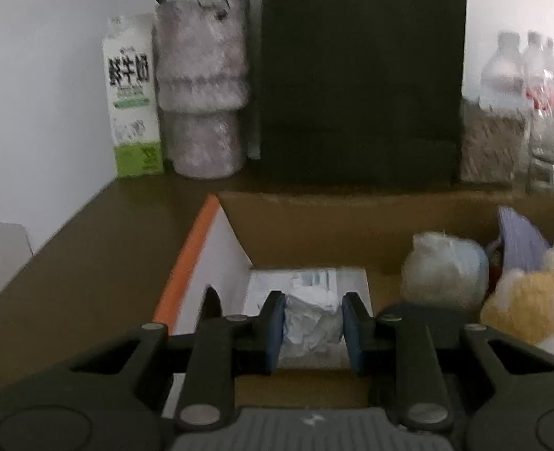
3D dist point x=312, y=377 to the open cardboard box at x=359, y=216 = 0.133 m.
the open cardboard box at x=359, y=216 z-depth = 0.299 m.
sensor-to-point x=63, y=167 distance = 0.666 m.
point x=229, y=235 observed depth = 0.300 m.
